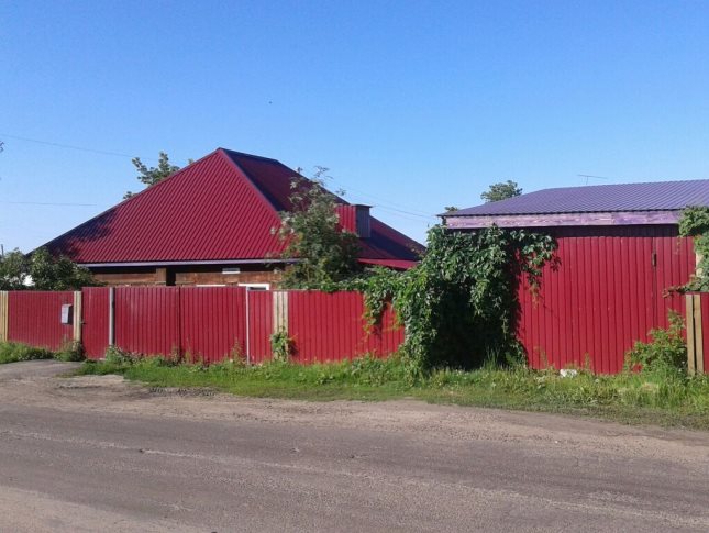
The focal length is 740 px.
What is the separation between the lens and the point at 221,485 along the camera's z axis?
7203 millimetres

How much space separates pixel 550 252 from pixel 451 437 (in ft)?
18.7

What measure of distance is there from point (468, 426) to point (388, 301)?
5.30 m

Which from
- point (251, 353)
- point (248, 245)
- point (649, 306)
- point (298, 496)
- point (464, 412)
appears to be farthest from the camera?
point (248, 245)

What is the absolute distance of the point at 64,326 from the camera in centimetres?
1947

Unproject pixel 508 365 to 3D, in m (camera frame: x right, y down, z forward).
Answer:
(2.92, 1.88, 14.11)

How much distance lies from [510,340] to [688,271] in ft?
11.2

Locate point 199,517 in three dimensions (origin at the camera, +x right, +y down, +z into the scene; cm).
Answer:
(-130, 211, 624)

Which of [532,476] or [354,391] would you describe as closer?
[532,476]

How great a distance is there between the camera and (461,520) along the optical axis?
6031 millimetres

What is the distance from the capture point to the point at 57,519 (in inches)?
245

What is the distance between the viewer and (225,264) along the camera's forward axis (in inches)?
907

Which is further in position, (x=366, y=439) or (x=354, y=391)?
(x=354, y=391)

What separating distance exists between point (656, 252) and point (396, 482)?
7807 mm

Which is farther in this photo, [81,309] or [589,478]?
[81,309]

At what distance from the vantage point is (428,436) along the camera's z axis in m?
9.32

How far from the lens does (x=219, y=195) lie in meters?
26.3

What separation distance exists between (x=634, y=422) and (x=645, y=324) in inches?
143

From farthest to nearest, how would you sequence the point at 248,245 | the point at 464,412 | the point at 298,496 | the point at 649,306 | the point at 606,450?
1. the point at 248,245
2. the point at 649,306
3. the point at 464,412
4. the point at 606,450
5. the point at 298,496

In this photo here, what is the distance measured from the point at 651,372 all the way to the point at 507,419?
3.43 metres

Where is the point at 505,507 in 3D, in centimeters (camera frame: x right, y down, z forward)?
(129, 206, 636)

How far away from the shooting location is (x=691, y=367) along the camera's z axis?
11.8 metres

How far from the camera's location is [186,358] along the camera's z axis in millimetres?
17266
